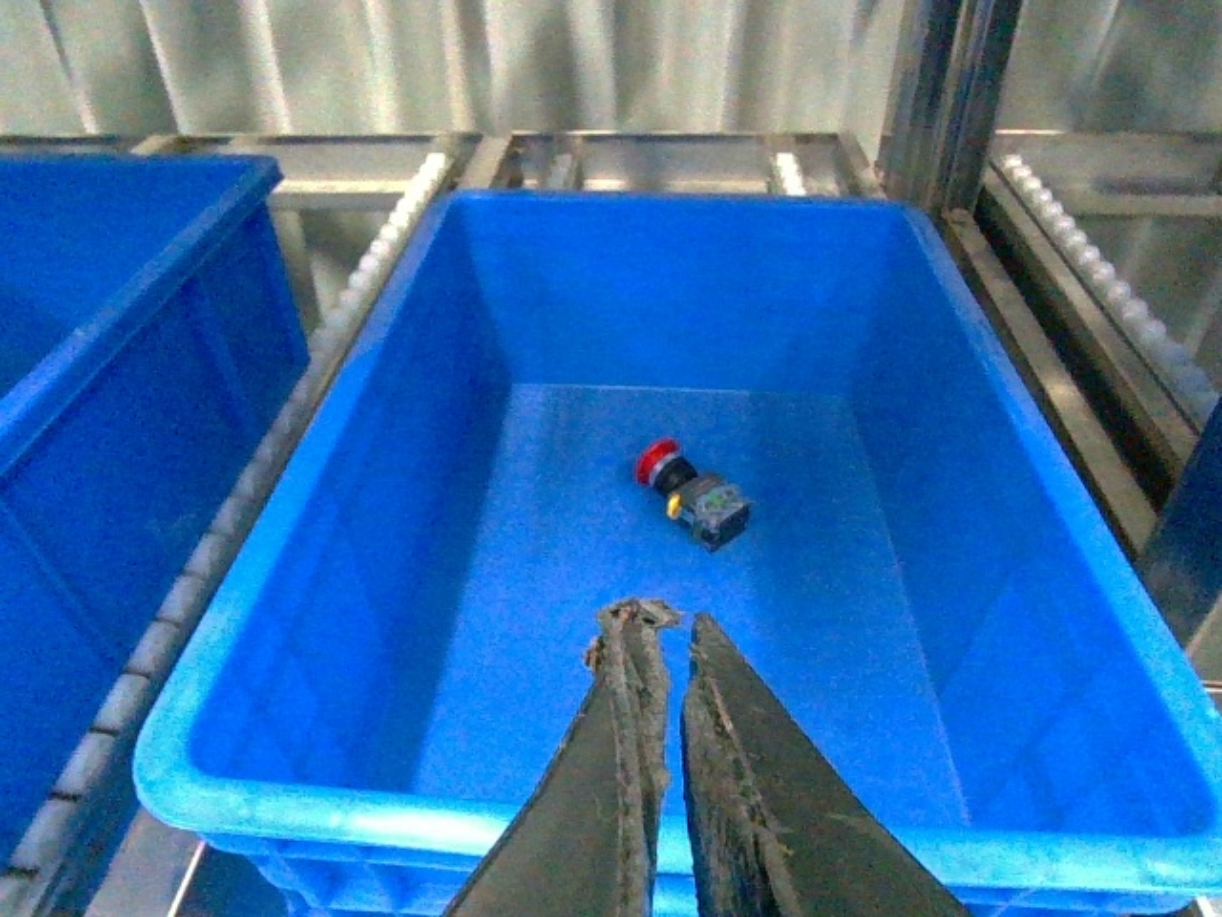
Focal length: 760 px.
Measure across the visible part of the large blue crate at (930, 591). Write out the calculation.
True span ≈ 35.4 cm
Edges: (240, 554), (1119, 551)
Apparent span = √((1119 − 240)² + (554 − 551)²) = 879 px
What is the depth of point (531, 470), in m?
0.590
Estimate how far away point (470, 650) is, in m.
0.463
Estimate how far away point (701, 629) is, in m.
0.093
